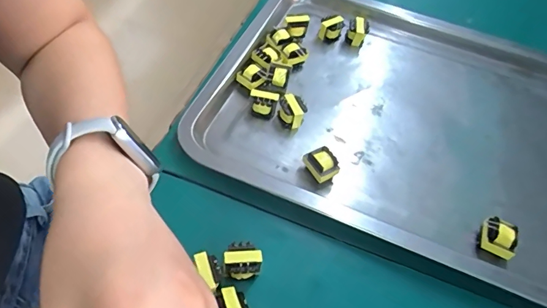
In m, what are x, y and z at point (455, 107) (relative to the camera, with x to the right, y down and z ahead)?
(0.162, -0.042, 0.393)

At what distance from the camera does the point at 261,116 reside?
37.3 centimetres

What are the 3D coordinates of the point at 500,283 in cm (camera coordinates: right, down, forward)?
(14.3, 8.2, 28.7)

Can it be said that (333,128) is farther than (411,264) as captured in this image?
Yes

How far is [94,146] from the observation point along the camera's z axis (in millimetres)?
226

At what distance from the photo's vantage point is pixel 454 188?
0.344m

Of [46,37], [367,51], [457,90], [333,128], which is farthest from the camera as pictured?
[367,51]

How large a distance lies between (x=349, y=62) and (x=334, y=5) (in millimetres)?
80

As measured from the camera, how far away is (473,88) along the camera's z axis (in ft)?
1.359

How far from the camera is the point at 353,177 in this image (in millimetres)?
348

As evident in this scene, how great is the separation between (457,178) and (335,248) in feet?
0.387

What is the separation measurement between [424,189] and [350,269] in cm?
8.9

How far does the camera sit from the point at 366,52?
0.453 metres

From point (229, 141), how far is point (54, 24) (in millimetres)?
162

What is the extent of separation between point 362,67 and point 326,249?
20.2 centimetres

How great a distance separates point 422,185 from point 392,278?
8.0 centimetres

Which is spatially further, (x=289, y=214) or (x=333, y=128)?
(x=333, y=128)

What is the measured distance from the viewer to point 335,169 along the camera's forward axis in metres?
0.333

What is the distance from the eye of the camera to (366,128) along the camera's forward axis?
0.375m

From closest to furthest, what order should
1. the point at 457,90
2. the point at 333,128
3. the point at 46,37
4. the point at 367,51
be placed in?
the point at 46,37 → the point at 333,128 → the point at 457,90 → the point at 367,51

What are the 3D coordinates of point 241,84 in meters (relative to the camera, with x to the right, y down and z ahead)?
(-0.030, -0.064, 0.384)

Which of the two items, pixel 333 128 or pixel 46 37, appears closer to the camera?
pixel 46 37

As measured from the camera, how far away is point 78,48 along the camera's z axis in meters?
0.311
